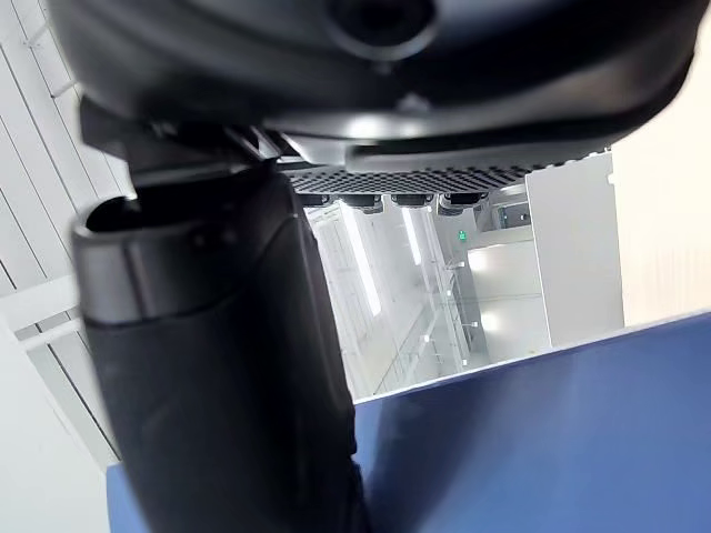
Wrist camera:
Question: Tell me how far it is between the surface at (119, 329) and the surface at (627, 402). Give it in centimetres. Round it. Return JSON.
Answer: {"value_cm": 9}

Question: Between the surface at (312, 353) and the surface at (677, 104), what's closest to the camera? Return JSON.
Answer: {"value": "surface at (312, 353)"}

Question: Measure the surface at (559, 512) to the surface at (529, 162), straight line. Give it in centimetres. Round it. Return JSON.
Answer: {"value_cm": 7}

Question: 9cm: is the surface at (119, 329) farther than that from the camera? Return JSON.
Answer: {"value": false}

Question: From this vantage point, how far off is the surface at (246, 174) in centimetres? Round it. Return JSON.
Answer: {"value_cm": 5}

